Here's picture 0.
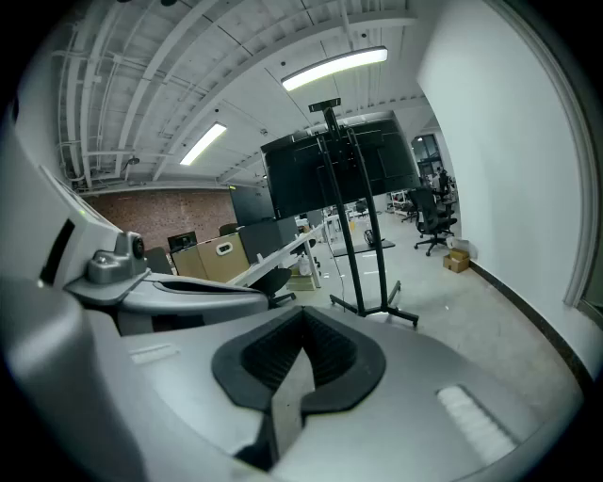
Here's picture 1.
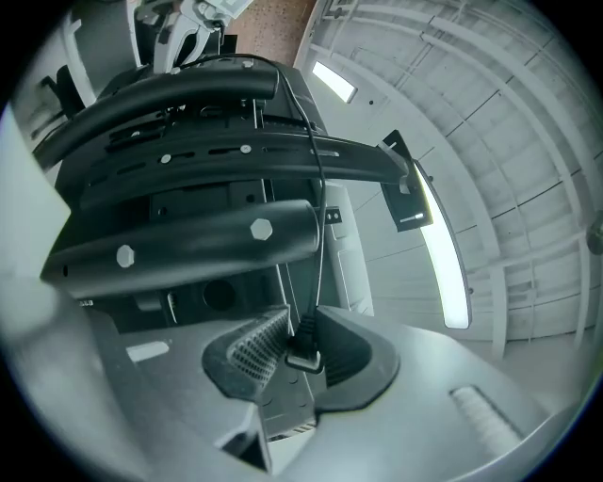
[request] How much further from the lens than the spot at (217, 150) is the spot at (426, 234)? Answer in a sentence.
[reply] The spot at (426, 234) sits deeper in the scene than the spot at (217, 150), by 0.64 m.
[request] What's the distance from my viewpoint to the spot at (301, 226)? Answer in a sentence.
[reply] From the viewpoint of this photo, the spot at (301, 226) is 0.10 m away.
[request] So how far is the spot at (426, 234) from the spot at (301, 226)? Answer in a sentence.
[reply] The distance of the spot at (426, 234) from the spot at (301, 226) is about 1.04 m.
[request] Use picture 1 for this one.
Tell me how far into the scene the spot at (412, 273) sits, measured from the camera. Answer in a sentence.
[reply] The spot at (412, 273) appears at a camera distance of 1.22 m.
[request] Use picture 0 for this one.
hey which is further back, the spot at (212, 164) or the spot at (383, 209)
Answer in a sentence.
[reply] Of the two, the spot at (212, 164) and the spot at (383, 209), the farther is the spot at (383, 209).
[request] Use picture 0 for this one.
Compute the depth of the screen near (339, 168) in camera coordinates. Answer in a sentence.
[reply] The distance between the camera and the screen near (339, 168) comes out to 0.94 m.
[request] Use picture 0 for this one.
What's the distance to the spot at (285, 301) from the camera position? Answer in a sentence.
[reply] The distance between the lens and the spot at (285, 301) is 1.65 m.
